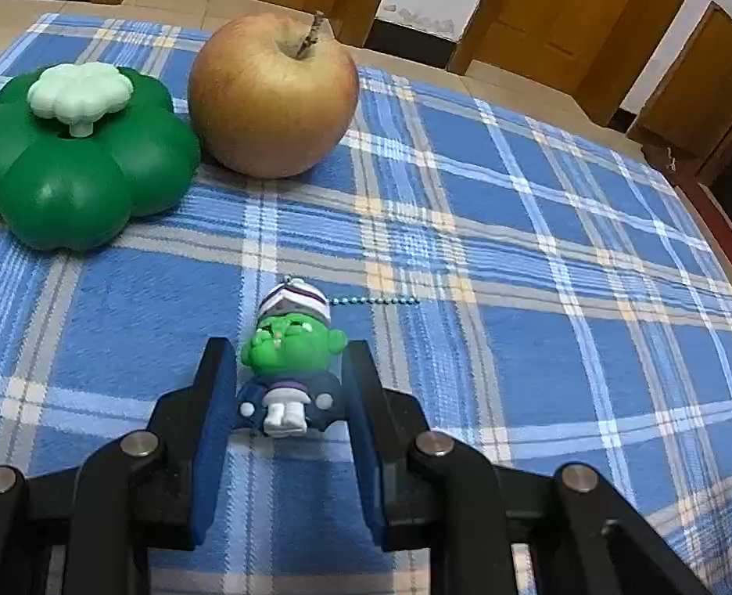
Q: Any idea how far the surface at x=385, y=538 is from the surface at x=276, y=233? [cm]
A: Approximately 13.2 cm.
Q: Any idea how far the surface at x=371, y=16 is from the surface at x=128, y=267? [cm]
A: Approximately 165.4 cm.
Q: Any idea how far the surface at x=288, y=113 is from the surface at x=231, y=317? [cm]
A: Approximately 7.5 cm.
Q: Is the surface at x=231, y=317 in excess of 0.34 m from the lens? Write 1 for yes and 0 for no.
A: 0
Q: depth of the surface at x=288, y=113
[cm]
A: The surface at x=288, y=113 sits about 16.1 cm away.
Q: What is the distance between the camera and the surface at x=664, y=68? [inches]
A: Somewhere near 72.9 in.
